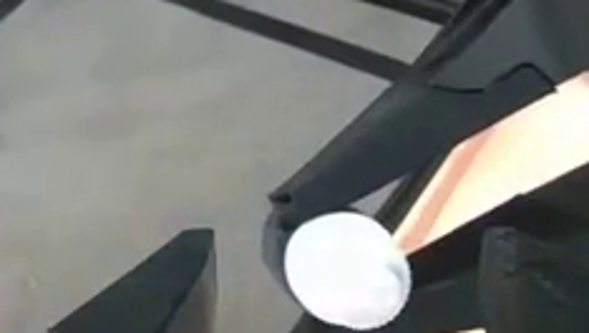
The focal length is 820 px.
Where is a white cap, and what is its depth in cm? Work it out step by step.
Pixel: (346, 263)
Edge pixels: (285, 271), (409, 271)
Apparent span = 409 - 285 = 124 px
Actual span: about 1.9 cm
Distance from the camera = focal length * actual span / apparent span = 820 * 1.9 / 124 = 12.6 cm
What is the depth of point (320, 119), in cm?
185.9
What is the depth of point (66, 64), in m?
2.15
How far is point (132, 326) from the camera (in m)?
0.08
